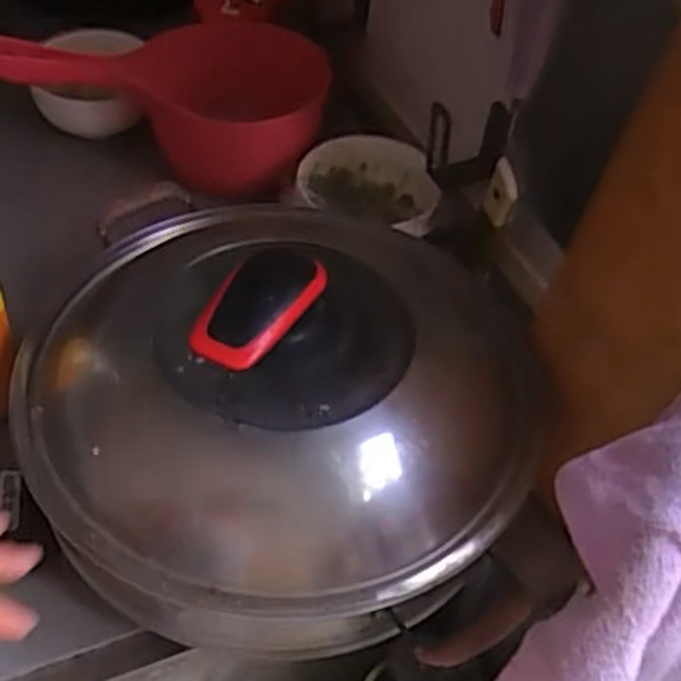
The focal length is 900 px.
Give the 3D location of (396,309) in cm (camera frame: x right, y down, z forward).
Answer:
(3.3, -1.8, 55.2)

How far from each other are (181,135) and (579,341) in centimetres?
38.9

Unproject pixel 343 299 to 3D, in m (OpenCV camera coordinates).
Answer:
(0.001, -0.023, 0.543)

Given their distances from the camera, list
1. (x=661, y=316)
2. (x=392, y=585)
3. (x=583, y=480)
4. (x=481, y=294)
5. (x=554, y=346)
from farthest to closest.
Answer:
(x=481, y=294)
(x=554, y=346)
(x=661, y=316)
(x=392, y=585)
(x=583, y=480)

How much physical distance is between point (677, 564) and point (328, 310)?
0.258 meters

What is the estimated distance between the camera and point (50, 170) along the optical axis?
33.10 inches

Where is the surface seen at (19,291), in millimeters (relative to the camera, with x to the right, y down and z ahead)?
(-276, -42, 765)

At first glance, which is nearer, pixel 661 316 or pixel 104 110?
pixel 661 316

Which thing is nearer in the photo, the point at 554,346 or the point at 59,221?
the point at 554,346

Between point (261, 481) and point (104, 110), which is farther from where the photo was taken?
point (104, 110)

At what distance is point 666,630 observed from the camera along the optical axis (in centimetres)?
35.8

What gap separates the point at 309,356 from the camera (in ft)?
1.719

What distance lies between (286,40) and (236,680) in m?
0.557

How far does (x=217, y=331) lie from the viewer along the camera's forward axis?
0.477 meters

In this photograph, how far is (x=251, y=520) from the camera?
522mm

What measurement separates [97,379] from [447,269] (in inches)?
10.41

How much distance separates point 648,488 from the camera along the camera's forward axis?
358mm

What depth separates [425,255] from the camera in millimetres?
660

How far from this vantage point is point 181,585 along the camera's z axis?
1.569 feet

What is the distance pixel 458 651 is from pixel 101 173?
1.838 ft

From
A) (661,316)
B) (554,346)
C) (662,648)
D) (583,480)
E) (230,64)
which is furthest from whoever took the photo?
(230,64)

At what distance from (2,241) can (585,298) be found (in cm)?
51.3

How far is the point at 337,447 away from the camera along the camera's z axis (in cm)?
49.3
